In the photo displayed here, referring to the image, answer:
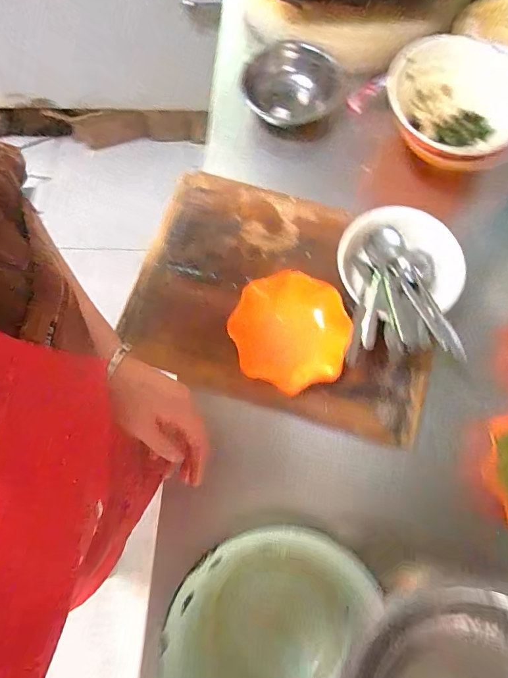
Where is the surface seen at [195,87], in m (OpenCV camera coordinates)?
(-0.183, -0.792, 1.277)

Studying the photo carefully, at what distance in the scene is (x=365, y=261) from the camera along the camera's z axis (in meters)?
0.533

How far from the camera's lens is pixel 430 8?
2.102ft

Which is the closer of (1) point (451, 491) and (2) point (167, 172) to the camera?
(1) point (451, 491)

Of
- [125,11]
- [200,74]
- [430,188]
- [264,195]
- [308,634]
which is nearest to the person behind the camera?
[308,634]

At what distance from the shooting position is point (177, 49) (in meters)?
1.166

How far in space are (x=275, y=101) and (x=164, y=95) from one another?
0.847 m

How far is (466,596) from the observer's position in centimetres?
30.7

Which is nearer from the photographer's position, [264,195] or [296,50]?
[264,195]

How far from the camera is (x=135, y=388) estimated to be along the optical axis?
0.336 meters

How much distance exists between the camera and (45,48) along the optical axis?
4.093ft

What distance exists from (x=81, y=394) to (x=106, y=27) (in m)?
1.335

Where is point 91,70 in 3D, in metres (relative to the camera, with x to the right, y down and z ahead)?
(-0.513, -0.851, 1.290)

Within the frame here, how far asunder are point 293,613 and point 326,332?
13.35 inches

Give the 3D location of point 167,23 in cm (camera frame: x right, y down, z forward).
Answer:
(-23.4, -85.4, 109.8)

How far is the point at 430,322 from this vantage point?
46.8cm

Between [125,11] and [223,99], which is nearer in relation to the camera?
[125,11]

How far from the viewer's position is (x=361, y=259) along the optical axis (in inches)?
21.08

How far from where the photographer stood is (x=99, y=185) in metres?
1.538

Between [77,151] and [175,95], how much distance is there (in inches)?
18.91

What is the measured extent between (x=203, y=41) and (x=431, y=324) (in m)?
1.089

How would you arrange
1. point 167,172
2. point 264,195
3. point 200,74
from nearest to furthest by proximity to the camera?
1. point 264,195
2. point 200,74
3. point 167,172

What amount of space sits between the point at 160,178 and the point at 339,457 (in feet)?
4.276
